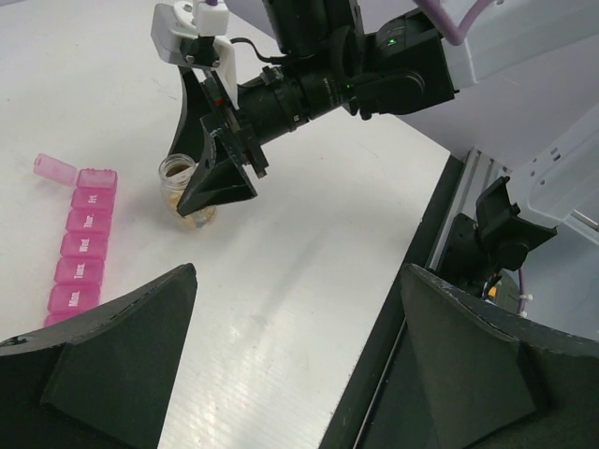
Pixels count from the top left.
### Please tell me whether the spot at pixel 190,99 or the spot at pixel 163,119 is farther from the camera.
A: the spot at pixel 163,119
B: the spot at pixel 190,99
A

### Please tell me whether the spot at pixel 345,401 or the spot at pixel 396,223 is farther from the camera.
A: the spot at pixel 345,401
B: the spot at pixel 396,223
B

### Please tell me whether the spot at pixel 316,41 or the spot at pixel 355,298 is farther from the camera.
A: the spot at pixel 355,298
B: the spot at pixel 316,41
A

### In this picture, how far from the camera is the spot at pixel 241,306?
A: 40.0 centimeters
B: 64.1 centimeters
A

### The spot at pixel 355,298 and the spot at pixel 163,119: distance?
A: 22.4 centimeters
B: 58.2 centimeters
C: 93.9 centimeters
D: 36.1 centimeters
D

